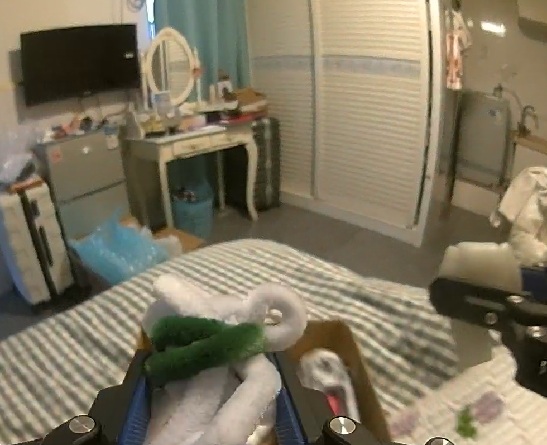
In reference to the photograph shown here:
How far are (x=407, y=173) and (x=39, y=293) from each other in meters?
2.214

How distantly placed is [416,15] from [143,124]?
1.772m

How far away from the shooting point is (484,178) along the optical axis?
2.681 metres

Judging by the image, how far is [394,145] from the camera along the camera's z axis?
2084 mm

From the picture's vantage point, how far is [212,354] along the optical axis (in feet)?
0.308

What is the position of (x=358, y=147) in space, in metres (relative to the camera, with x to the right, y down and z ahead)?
(0.581, -0.514, 2.263)

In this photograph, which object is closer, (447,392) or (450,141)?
(447,392)

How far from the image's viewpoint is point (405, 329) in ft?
1.423

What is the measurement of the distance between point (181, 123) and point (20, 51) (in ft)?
3.422

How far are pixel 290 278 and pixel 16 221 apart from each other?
4.315ft

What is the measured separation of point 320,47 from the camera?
2159mm

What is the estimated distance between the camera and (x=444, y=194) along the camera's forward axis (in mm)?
2607

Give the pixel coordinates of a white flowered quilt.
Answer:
(519,434)

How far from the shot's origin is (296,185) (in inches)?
106.40

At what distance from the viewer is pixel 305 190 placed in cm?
265.8

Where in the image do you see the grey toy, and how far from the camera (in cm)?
(475, 261), 13.6 cm

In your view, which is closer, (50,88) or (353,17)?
(50,88)

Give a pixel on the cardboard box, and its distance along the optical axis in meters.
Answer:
(363, 383), 0.293 meters

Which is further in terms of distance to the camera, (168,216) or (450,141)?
(450,141)

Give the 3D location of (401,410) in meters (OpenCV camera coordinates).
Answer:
(0.167, 0.218, 0.357)
